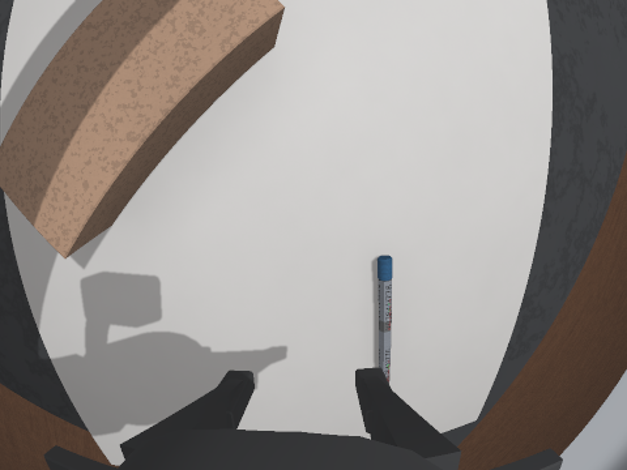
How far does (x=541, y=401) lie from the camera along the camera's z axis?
5.321ft

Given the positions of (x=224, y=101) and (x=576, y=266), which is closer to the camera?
(x=224, y=101)

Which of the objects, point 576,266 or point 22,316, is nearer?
point 22,316

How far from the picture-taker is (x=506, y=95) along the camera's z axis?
0.172 m

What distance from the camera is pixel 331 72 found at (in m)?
0.150

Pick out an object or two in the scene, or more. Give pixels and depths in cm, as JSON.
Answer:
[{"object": "box", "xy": [123, 106], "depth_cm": 9.0}, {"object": "pencil", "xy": [384, 311], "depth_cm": 18.9}]

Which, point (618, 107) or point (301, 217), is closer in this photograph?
point (301, 217)

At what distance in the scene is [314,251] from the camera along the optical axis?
0.178 m

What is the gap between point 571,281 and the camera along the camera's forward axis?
0.243 meters

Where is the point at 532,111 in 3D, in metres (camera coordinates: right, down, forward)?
(0.160, -0.092, 0.179)

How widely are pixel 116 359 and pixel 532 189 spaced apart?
1.069ft

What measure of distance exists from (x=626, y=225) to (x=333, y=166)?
90.94 inches

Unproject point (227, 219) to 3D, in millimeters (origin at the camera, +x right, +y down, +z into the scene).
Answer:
(-46, -8, 163)

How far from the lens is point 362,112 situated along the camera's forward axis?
16.0 centimetres

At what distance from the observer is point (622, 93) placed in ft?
0.637

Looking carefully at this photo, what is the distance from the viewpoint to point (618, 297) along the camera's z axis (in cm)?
152.1

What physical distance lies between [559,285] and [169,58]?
1.136ft

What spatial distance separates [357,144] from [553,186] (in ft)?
0.578
